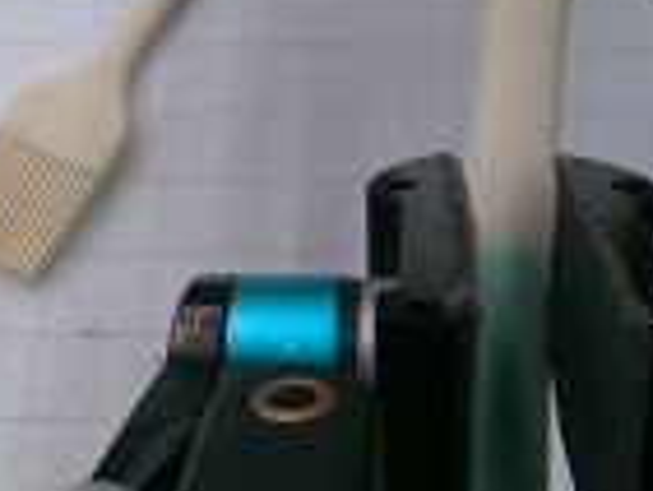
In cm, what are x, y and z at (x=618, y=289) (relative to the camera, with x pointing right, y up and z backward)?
(2.3, -0.3, -7.7)

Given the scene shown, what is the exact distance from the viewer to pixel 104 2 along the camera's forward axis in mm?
268

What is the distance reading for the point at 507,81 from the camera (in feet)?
0.34

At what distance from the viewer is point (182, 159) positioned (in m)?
0.25

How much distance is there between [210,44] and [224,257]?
0.06m

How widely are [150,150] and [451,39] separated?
8.1cm

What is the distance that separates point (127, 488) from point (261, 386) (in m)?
0.01

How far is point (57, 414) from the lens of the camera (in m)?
0.23

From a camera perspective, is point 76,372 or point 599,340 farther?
point 76,372

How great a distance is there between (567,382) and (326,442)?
0.108 ft

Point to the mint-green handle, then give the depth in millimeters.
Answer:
(511,377), 92 millimeters

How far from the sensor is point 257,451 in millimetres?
65

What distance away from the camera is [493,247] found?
9.8 centimetres

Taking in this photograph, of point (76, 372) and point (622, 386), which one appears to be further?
point (76, 372)

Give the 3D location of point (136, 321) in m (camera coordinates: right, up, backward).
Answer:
(-0.043, -0.017, -0.234)

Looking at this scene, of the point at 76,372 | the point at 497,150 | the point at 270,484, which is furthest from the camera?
the point at 76,372

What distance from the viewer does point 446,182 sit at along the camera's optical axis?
0.10m

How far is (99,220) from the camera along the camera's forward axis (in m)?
0.24
